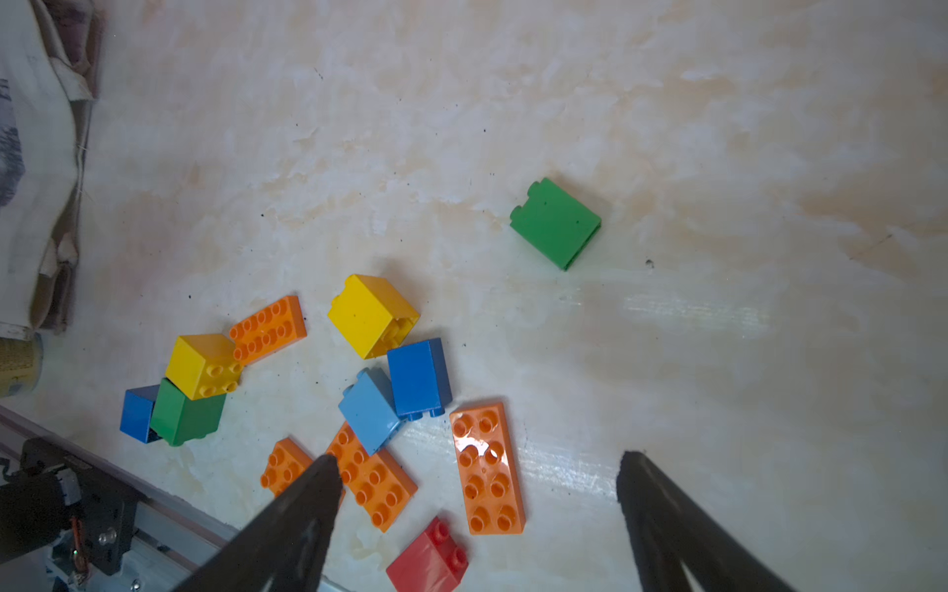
Q: From the camera's view, if the gripper moved a little leftward, would the space between it and the flat orange brick at column 376, row 481 get smaller or larger?
A: Smaller.
Q: Suppose the image is rotated 180 degrees. Which of the red brick at column 428, row 559 or the light blue brick at column 369, row 410 would end up nearer the bottom edge?
A: The light blue brick.
